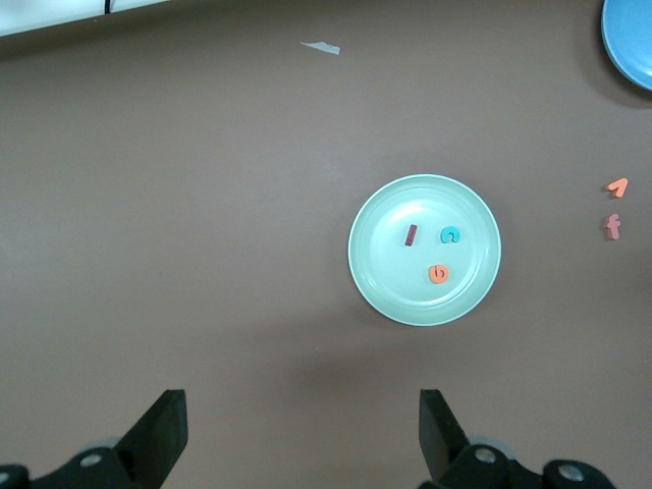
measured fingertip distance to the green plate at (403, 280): 15.0 in
